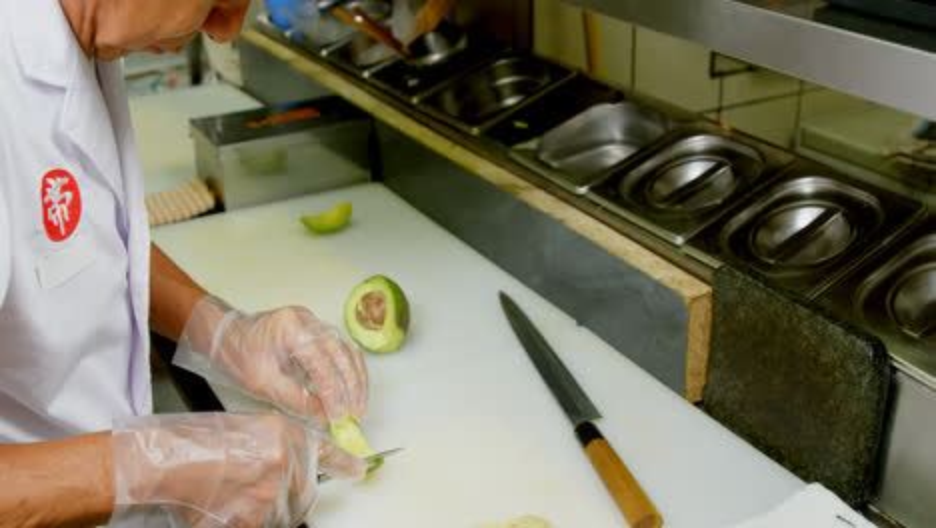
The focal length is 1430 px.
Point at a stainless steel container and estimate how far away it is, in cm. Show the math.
Position in the image: (811, 229)
Edges: (695, 247), (925, 209)
Size in the image = sqrt((925 - 695)^2 + (247 - 209)^2) = 233 px
Physical size: about 21.2 cm
Distance from the camera = focal length * physical size / size in the image = 1430 * 21.2 / 233 = 130.1 cm
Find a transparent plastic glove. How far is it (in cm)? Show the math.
Position in the image: (277, 359)
Edges: (187, 327), (367, 391)
Size in the image = sqrt((367 - 187)^2 + (391 - 327)^2) = 191 px
Physical size: about 17.3 cm
Distance from the camera = focal length * physical size / size in the image = 1430 * 17.3 / 191 = 129.5 cm
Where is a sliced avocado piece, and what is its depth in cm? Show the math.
Position in the image: (377, 315)
Edges: (373, 277), (385, 353)
Size in the image = sqrt((385 - 373)^2 + (353 - 277)^2) = 77 px
Physical size: about 7.4 cm
Distance from the camera = focal length * physical size / size in the image = 1430 * 7.4 / 77 = 137.4 cm
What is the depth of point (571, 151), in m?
1.589
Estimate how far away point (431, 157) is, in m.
1.630
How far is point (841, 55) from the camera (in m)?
0.998
